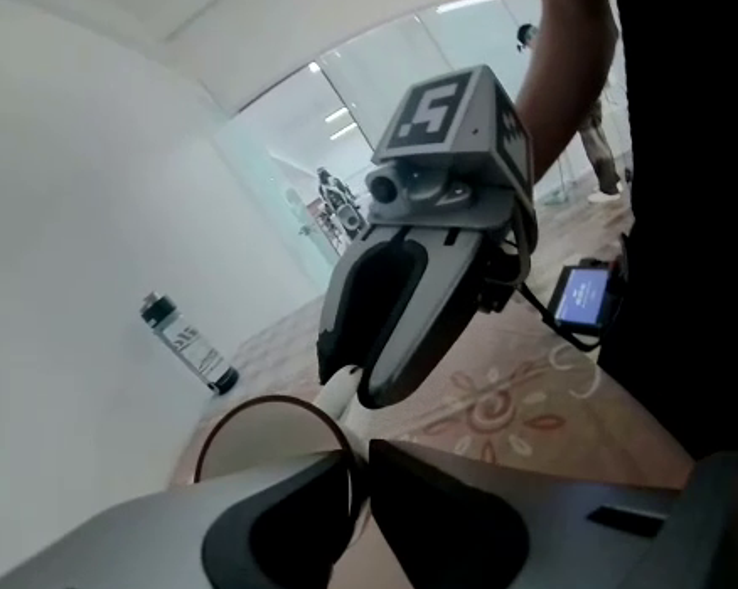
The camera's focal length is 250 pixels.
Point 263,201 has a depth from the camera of 59.7 in.
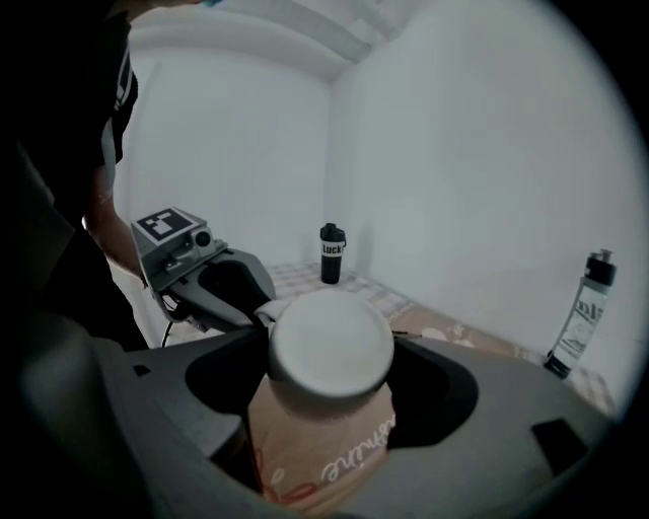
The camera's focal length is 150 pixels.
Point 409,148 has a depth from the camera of 15.2 in.
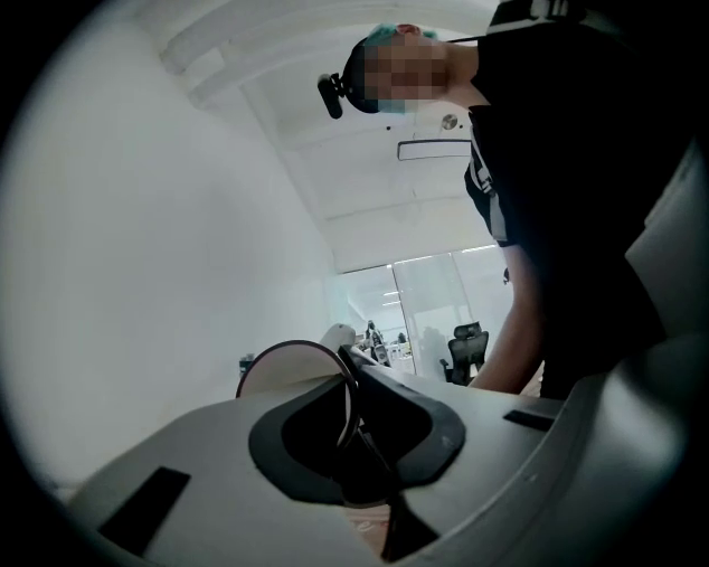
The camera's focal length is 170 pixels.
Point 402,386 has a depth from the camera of 3.0 in.
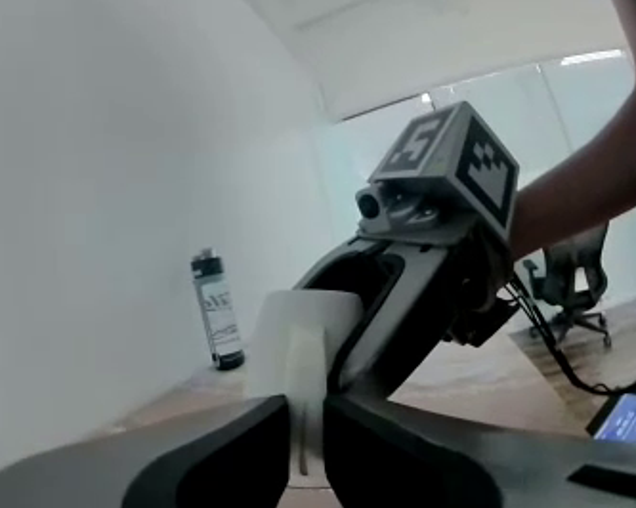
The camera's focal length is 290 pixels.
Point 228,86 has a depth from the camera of 35.4 in.
